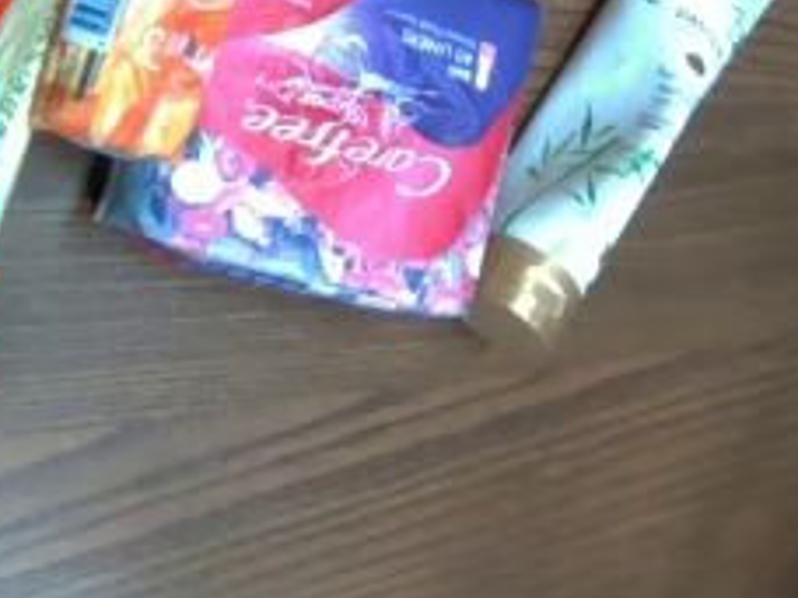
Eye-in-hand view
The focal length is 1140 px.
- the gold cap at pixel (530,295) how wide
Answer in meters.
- Best guess: 0.035 meters.
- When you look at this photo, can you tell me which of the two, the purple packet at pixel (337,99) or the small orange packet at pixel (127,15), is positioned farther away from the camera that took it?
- The purple packet, it's more distant.
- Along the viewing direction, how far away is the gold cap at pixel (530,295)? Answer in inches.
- The gold cap at pixel (530,295) sits about 16.4 inches away.
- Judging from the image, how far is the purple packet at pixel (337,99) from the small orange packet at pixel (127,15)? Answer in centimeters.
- I get 8.4 centimeters.
